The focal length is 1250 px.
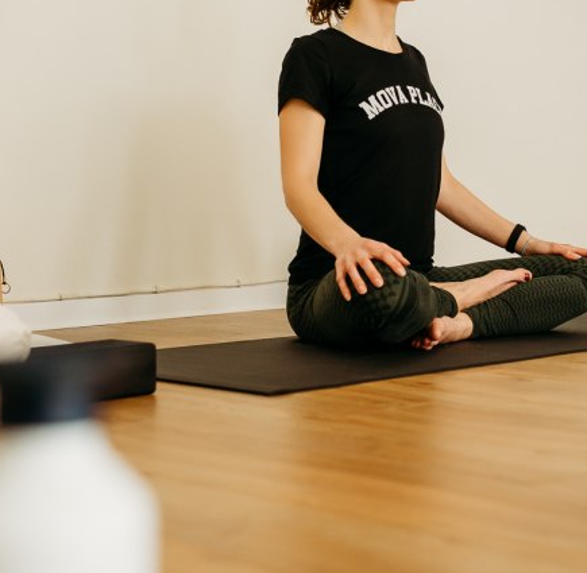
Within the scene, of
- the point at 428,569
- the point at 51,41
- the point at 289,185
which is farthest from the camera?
the point at 51,41

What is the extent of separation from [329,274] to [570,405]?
0.74 metres

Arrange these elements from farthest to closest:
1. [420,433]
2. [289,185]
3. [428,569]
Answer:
[289,185], [420,433], [428,569]

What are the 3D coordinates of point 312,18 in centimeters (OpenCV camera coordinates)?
(4, -63, 291)

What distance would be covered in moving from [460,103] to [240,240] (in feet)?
3.78

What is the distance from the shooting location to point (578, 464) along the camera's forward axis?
1.50m

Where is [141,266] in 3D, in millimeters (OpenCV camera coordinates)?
(-441, -59, 3641)

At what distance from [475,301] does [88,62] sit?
4.47ft

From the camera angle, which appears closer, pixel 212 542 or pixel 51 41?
pixel 212 542

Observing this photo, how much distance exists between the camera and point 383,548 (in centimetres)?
113

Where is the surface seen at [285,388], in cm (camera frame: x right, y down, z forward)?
(-1, 17, 210)

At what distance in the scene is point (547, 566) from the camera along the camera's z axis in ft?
3.51

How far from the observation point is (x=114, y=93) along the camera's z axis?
11.5ft

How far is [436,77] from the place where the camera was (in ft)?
14.6

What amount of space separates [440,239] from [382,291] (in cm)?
217

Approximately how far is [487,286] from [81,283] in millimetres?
1276

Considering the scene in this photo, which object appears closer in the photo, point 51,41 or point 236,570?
point 236,570

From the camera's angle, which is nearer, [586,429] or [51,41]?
[586,429]

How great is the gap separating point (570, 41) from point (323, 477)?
3.91 metres

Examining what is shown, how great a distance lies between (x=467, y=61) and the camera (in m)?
4.57

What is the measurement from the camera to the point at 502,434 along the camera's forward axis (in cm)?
170

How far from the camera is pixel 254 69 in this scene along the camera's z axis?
12.7 feet

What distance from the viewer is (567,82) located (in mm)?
4987
